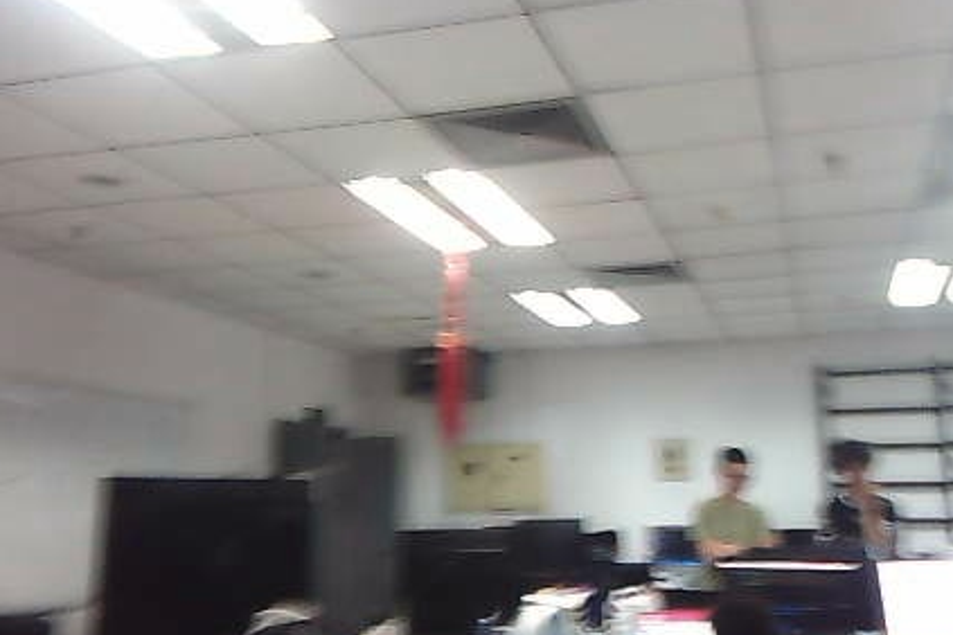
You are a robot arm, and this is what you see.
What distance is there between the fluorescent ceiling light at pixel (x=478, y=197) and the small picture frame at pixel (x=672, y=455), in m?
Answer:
3.573
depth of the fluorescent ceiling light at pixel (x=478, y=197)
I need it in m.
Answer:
4.334
